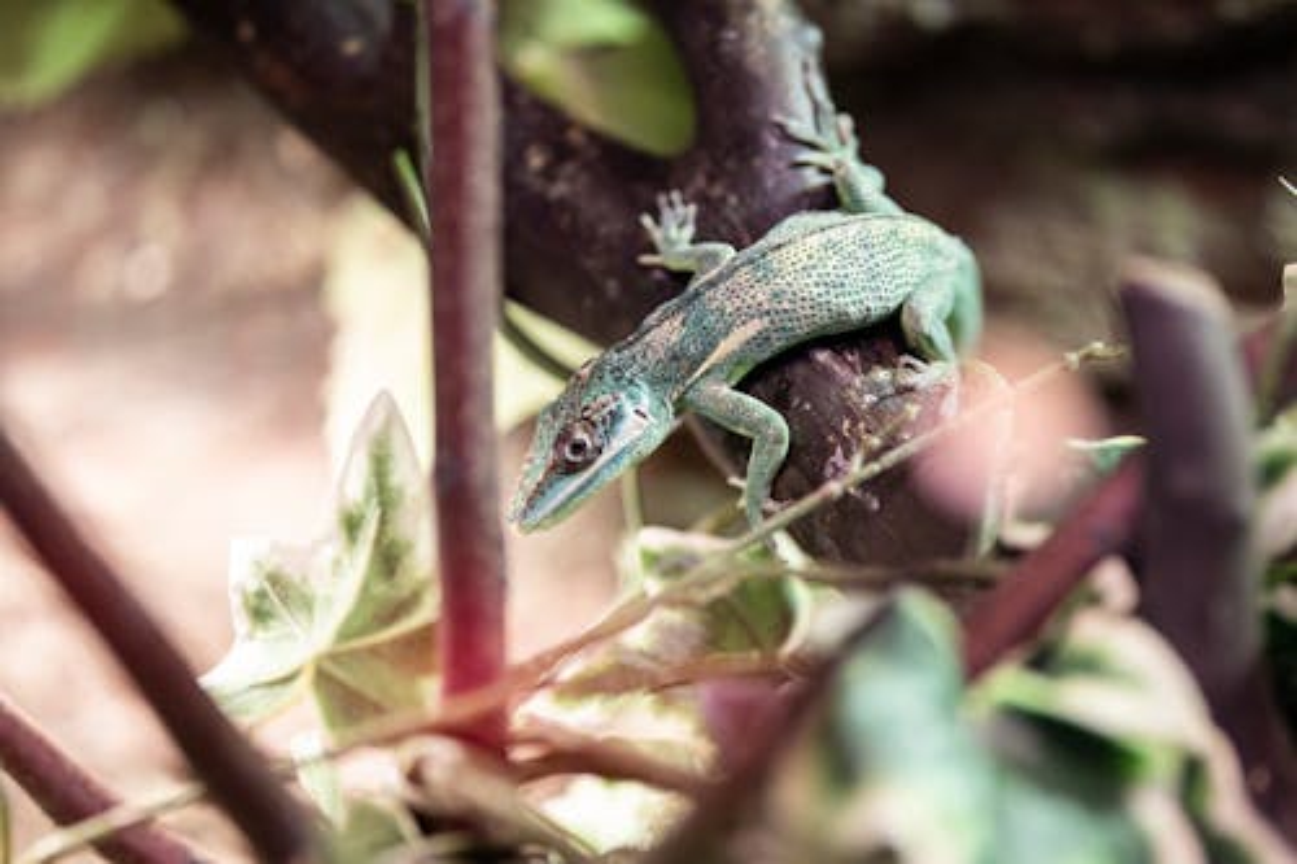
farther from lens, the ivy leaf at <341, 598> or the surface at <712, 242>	surface at <712, 242>
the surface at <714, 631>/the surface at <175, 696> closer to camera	surface at <175, 696>
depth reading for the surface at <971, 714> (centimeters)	36
